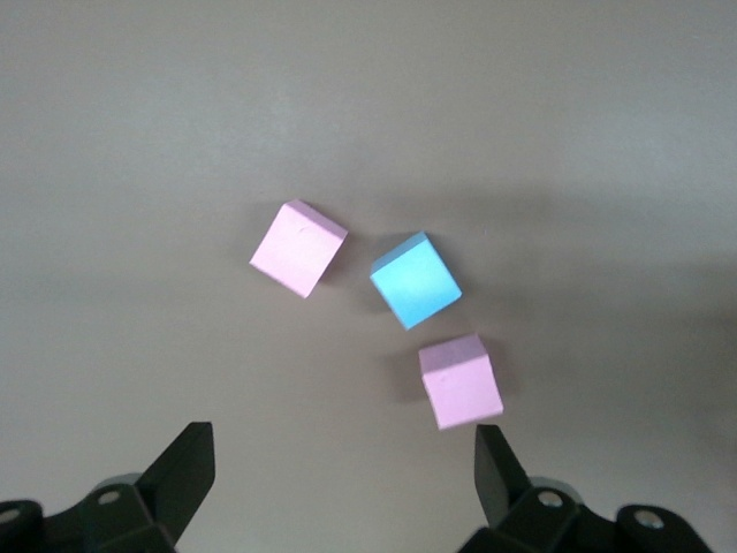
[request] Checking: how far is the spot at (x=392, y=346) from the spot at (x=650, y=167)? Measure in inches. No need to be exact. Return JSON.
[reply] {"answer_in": 12}
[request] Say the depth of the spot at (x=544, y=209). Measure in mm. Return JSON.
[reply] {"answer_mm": 432}
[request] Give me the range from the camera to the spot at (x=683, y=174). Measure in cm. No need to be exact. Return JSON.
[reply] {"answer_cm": 42}
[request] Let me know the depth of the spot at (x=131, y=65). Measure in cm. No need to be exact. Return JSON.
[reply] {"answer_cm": 42}
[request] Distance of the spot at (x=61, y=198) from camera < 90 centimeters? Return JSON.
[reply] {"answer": true}
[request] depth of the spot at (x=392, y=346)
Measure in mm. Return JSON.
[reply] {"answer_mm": 474}
